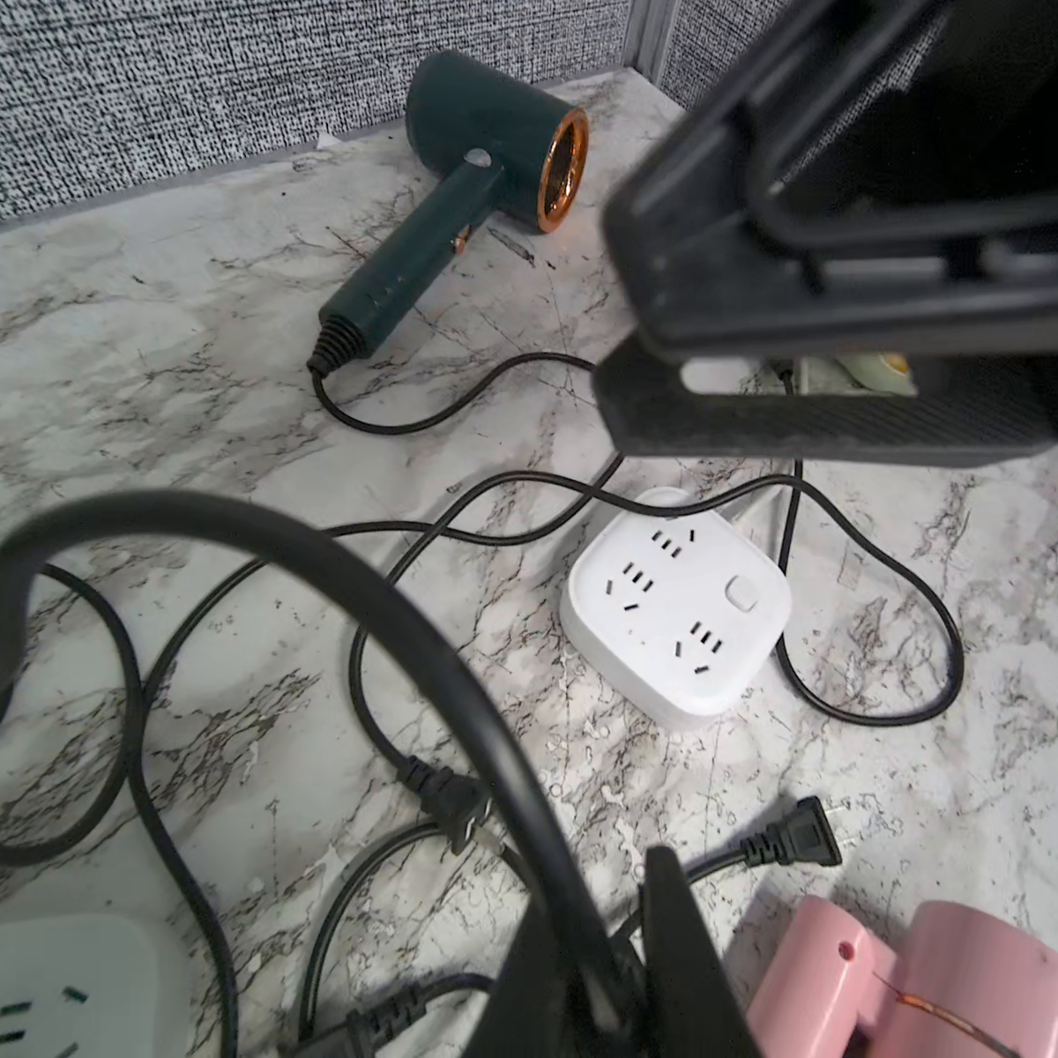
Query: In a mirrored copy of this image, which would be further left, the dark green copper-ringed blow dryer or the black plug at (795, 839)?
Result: the black plug
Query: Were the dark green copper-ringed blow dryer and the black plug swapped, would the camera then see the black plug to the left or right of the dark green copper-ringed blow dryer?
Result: left
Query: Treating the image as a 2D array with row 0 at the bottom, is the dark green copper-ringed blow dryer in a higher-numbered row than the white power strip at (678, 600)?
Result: yes
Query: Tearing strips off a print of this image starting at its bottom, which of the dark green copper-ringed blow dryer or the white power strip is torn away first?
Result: the white power strip
